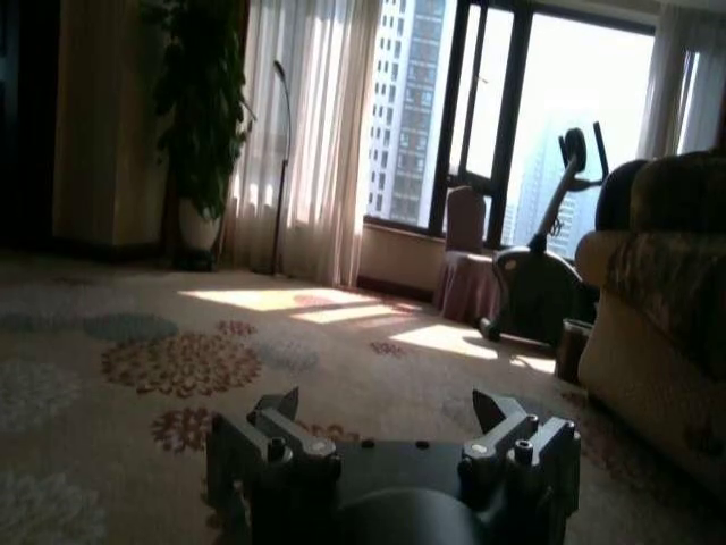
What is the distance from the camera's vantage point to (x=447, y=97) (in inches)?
142.14

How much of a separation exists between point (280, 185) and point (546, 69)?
8.874ft

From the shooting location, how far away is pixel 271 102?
3.412 metres

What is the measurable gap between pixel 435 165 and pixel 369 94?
82.2 centimetres

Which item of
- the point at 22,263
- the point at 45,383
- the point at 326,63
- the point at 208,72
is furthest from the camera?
the point at 326,63

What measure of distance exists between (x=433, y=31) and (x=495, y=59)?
0.633 meters

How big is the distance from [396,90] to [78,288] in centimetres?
281.6

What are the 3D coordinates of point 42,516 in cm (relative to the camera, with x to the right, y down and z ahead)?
(-63.9, 35.2, 72.5)

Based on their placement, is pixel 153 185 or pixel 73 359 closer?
pixel 73 359

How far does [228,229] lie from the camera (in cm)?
345.1

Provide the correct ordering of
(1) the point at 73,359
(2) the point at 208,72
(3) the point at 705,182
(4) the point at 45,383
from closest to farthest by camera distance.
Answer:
(4) the point at 45,383 → (1) the point at 73,359 → (3) the point at 705,182 → (2) the point at 208,72

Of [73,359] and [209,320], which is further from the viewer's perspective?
[209,320]

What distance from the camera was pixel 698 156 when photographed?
1688mm

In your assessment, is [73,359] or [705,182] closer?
[73,359]

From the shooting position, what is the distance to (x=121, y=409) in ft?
3.564

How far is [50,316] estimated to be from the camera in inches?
63.40

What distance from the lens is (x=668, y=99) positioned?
11.088 feet

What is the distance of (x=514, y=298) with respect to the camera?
9.096 feet

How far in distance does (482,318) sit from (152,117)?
2885mm

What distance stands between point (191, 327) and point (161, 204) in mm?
1801

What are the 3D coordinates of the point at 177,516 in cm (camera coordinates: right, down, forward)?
(-40.2, 38.0, 77.8)

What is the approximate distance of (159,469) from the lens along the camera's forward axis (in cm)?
89.2

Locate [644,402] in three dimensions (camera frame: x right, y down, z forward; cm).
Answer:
(111.4, 37.3, 145.9)
